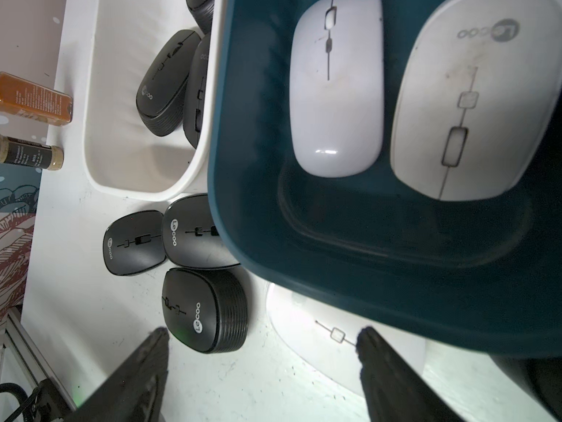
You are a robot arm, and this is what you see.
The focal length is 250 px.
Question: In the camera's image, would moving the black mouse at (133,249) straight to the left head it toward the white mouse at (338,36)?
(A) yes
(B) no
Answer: (B) no

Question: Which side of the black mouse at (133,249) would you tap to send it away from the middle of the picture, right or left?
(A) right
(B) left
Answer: (A) right

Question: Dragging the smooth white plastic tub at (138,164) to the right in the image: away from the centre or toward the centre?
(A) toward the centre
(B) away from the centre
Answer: (A) toward the centre

